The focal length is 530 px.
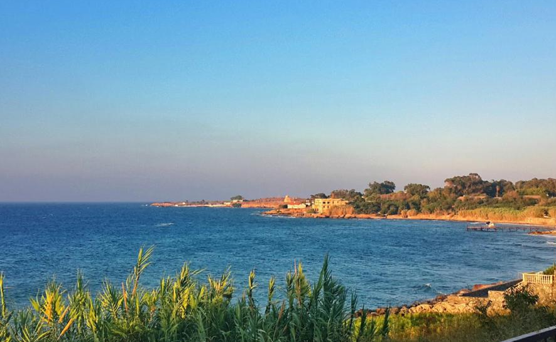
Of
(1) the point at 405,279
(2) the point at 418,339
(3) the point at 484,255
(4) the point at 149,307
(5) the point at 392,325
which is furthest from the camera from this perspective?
(3) the point at 484,255

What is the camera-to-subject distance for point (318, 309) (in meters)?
10.3

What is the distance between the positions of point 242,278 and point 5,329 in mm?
33063

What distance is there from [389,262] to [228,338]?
57.9 m

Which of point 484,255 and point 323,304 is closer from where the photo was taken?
point 323,304

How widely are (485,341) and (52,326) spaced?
24.3 feet

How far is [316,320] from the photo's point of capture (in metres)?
10.1

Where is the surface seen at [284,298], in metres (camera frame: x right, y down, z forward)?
(0.14, 2.64, 10.93)

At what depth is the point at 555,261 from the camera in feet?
205

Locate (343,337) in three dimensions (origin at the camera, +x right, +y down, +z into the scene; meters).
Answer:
(1.23, 3.12, 9.91)

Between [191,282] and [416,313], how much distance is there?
2154cm

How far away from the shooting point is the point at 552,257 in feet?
228

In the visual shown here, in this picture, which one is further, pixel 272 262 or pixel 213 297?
pixel 272 262

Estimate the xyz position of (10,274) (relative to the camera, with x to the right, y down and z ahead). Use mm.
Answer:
(-24010, 9342, 46721)

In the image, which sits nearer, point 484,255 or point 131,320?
point 131,320

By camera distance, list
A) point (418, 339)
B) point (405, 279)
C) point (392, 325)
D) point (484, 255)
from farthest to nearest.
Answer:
point (484, 255) > point (405, 279) > point (392, 325) > point (418, 339)

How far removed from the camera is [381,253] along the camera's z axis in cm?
7537

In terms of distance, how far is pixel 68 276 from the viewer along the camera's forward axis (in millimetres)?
43805

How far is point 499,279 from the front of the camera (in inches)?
2067

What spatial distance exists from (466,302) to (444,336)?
86.5ft

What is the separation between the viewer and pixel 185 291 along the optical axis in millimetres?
10364

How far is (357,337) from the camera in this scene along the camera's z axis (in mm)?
9878

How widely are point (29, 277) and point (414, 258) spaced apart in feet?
156
